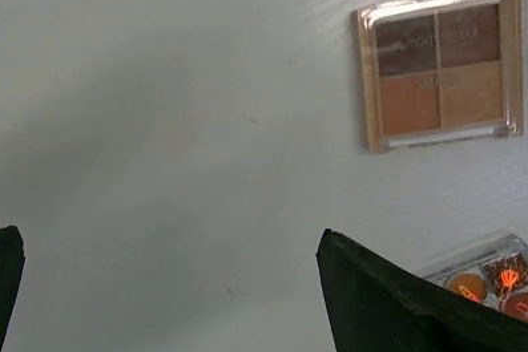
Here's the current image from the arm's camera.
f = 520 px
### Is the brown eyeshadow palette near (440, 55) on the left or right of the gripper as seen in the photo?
right

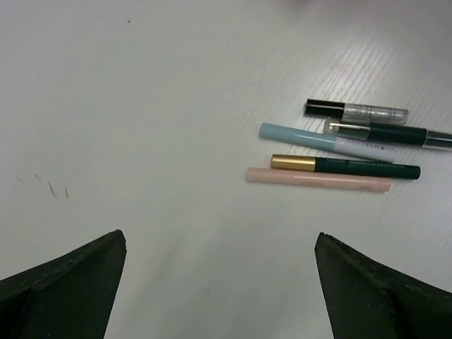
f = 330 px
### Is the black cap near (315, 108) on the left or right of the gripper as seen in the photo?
right

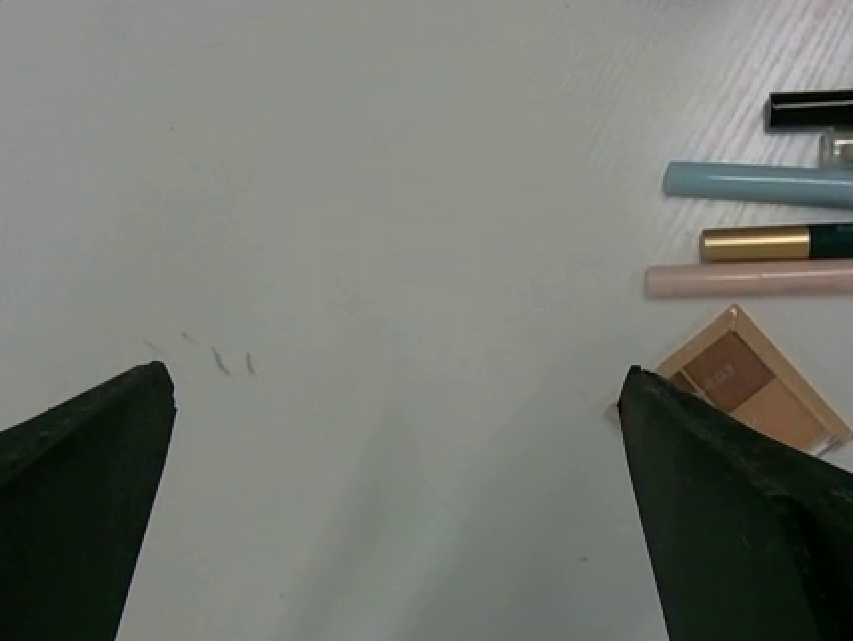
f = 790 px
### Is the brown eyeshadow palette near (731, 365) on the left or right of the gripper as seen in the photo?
right

